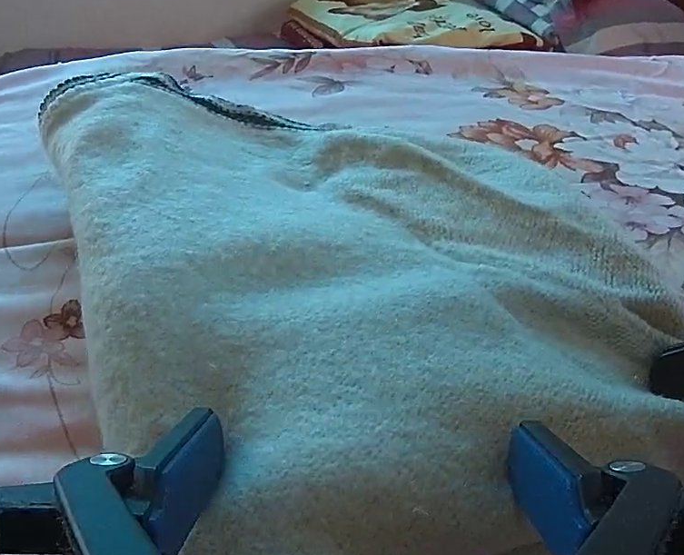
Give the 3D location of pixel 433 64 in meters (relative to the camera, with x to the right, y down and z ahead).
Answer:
(0.081, -0.191, 0.585)

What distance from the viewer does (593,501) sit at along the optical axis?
0.098 m

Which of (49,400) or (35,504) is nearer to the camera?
(35,504)

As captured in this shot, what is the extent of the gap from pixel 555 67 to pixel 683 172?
223 millimetres

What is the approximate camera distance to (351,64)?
56.2 centimetres

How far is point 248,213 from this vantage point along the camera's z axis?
23.6 cm

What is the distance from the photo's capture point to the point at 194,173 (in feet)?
0.841

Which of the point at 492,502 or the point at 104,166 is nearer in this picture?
the point at 492,502

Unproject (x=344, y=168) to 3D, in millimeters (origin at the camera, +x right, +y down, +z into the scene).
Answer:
(1, -47, 290)

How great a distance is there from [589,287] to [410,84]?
1.223 feet

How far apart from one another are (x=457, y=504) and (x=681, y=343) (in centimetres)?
10.6

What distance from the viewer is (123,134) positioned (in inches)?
10.61

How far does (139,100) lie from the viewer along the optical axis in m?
0.296

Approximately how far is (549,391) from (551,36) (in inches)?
65.80

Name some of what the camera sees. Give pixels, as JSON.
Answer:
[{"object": "cream knitted garment", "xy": [369, 316]}]

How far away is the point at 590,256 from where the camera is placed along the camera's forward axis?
0.791 feet

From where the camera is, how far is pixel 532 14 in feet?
5.541

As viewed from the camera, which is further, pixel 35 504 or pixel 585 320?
pixel 585 320
